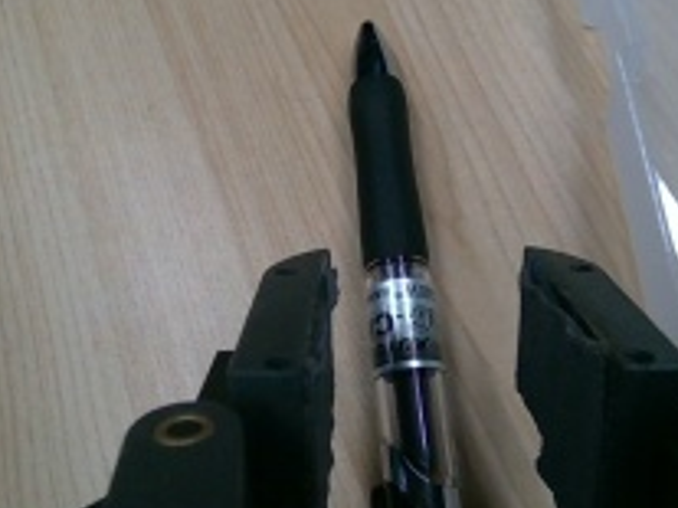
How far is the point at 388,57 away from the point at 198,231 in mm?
54

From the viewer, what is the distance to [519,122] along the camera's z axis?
139mm

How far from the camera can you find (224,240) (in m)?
0.14

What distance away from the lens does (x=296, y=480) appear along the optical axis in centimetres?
7.3

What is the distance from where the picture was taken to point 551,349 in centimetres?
8.4

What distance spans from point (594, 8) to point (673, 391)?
104 millimetres

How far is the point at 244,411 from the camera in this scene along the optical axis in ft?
0.24

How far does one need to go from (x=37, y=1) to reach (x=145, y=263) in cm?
7.7

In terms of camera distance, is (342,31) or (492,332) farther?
(342,31)

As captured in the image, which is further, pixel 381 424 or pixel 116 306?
pixel 116 306

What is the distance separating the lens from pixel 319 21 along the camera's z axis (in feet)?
0.51

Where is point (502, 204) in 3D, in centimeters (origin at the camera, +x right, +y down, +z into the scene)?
(3.1, -0.9, 13.3)

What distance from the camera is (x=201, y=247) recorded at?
0.459 feet

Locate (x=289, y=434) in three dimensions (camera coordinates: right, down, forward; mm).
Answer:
(-5, 18, 72)

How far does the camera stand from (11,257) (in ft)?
0.48

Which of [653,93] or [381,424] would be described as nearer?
[381,424]

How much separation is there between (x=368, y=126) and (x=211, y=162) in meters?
0.03

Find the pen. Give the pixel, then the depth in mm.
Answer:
(391,257), 123 mm
